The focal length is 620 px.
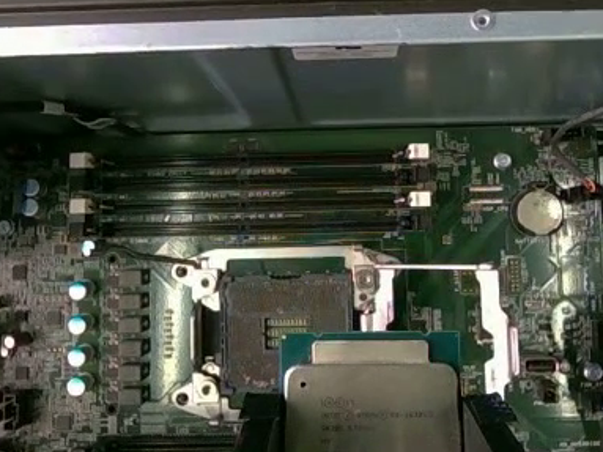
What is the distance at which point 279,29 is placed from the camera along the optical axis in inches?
5.33

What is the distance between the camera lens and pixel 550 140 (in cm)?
27.2

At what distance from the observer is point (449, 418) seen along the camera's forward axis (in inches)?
5.94

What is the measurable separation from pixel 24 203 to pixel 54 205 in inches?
0.49

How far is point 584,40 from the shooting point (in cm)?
13.3

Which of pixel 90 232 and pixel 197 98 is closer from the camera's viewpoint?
pixel 197 98

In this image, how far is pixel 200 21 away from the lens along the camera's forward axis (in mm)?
137

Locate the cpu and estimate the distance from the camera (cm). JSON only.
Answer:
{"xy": [373, 446], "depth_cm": 15.2}

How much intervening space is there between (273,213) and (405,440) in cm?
14.8

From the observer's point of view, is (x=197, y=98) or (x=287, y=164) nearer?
(x=197, y=98)

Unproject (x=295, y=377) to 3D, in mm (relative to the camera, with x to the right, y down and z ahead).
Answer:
(-1, 37, 156)

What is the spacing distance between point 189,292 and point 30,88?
11.1 centimetres

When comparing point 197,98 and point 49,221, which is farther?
point 49,221

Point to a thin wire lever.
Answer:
(440, 268)

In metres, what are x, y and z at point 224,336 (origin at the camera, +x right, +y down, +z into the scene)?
(-0.034, 0.048, 0.281)

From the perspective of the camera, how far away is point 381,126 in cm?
27.9

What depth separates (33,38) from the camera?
13.9 cm

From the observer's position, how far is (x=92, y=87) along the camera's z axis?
0.21 metres

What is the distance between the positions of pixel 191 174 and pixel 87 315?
0.08 m
